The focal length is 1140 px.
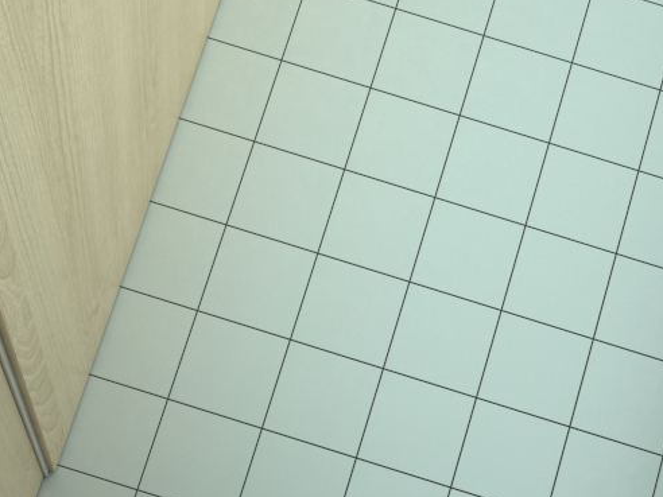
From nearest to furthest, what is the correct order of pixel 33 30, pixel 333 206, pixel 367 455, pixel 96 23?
pixel 33 30
pixel 96 23
pixel 367 455
pixel 333 206

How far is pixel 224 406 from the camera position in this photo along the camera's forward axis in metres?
3.76

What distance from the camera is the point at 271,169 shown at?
4163mm

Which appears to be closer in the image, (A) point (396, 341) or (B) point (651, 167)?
(A) point (396, 341)

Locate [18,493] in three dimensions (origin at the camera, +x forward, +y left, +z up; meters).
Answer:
(3.25, 0.91, -0.68)

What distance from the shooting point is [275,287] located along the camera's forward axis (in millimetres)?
3973

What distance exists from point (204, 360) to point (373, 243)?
0.71 meters

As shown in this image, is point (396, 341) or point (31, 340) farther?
point (396, 341)

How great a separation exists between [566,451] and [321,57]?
162 cm

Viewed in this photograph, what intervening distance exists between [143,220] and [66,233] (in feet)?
3.56

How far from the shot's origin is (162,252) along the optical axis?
397 cm

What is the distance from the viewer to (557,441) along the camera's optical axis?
386 cm

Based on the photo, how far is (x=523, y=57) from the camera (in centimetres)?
448

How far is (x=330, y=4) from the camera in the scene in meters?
4.47

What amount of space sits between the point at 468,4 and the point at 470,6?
0.03 ft

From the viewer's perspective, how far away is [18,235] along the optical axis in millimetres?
2488

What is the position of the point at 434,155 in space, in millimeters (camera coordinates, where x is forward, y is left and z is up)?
(4269, -346, 293)

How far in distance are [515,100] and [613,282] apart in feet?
2.41

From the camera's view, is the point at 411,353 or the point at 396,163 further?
the point at 396,163

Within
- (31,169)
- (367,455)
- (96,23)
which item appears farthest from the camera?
(367,455)

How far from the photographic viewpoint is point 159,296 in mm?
3901

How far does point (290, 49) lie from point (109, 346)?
4.13 ft

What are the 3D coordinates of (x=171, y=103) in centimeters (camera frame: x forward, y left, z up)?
(397, 52, 45)
